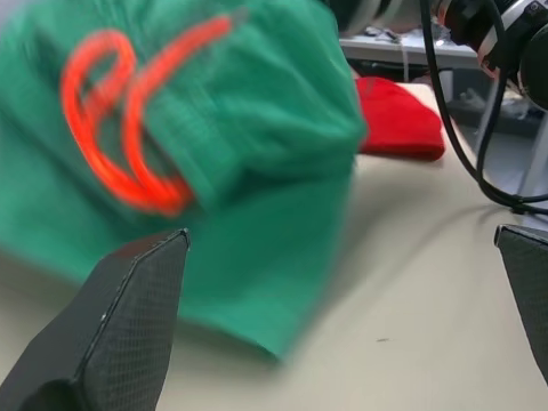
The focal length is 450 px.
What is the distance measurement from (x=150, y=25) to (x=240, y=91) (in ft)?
0.172

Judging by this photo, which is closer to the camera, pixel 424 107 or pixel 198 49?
pixel 198 49

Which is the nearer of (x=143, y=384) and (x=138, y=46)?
(x=143, y=384)

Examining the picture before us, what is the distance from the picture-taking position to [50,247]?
20.8 cm

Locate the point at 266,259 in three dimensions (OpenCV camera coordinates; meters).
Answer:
(-0.004, 0.027, 0.226)

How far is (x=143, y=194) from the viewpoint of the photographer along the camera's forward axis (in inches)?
7.60

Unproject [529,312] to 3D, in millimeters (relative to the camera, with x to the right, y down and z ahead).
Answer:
(51, 21, 87)

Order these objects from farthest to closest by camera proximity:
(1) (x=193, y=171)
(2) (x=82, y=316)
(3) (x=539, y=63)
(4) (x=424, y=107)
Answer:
(4) (x=424, y=107)
(3) (x=539, y=63)
(1) (x=193, y=171)
(2) (x=82, y=316)

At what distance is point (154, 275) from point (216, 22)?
155 millimetres

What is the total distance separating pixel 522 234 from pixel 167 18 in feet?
0.585

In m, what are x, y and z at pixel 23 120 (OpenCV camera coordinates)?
(-0.115, -0.039, 0.208)

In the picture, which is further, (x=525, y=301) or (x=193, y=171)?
(x=193, y=171)

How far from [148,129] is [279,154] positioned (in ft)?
0.190

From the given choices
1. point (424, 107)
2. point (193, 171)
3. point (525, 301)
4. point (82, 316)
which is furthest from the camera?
point (424, 107)

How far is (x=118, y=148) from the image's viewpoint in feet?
0.639

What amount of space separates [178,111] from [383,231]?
0.182 meters

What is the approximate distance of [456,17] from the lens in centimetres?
32.0

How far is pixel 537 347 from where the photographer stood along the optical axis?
0.084m

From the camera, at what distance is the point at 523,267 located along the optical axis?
8.9 cm

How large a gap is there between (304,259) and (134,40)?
133 mm

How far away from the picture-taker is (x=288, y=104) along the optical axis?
205 mm

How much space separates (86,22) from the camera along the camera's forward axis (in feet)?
0.691

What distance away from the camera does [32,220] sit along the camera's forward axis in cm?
20.9
